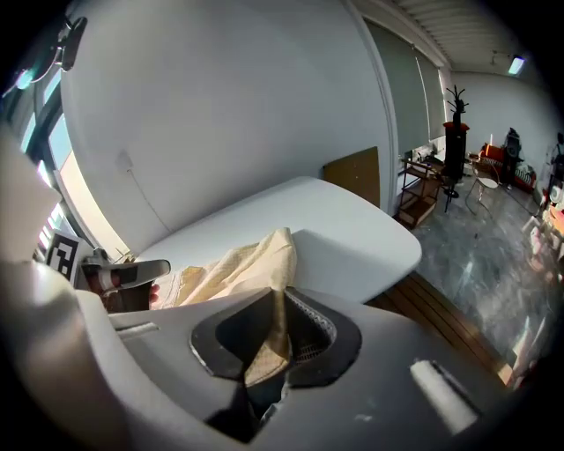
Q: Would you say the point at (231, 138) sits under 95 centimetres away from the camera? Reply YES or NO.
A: YES.
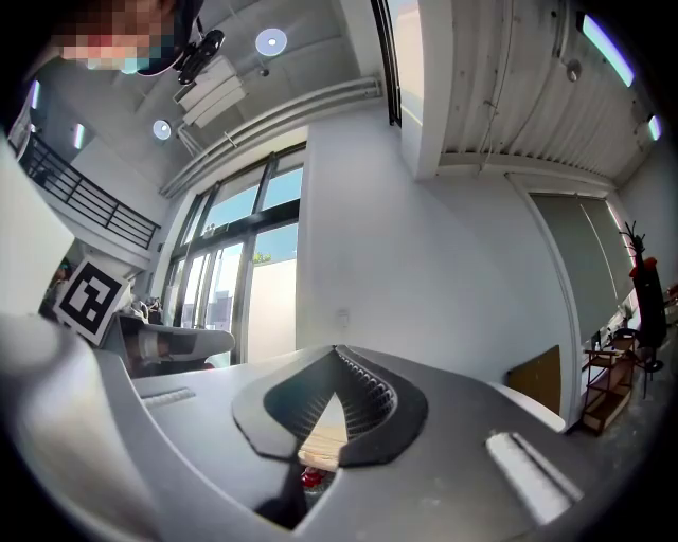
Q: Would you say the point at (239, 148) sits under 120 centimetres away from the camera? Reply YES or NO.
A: NO.
